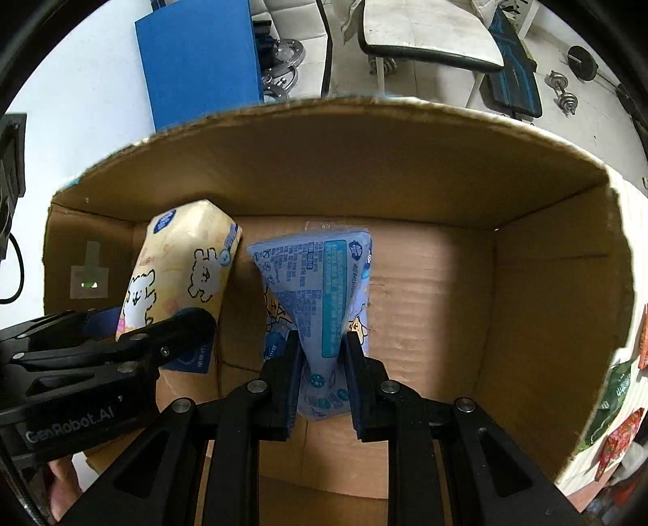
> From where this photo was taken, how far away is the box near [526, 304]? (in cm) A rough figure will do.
About 10 cm.
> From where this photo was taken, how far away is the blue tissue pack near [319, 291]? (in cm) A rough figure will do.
About 10 cm.
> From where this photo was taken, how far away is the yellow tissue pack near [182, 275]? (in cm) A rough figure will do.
About 12 cm.
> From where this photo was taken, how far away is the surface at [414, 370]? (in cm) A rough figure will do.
About 15 cm.
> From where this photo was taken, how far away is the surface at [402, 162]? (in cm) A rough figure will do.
About 8 cm.
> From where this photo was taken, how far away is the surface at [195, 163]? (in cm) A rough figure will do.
About 9 cm.
